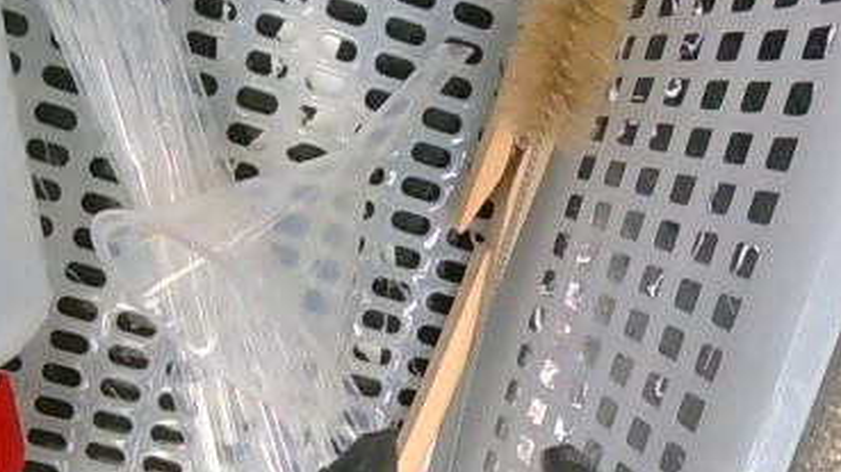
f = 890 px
If the white basket at (675, 297) gets towed away from the middle of the image, which side goes last, left or right?
left
If the white basket at (675, 297) gets towed away from the middle of the image, which side goes first, right or left?
right
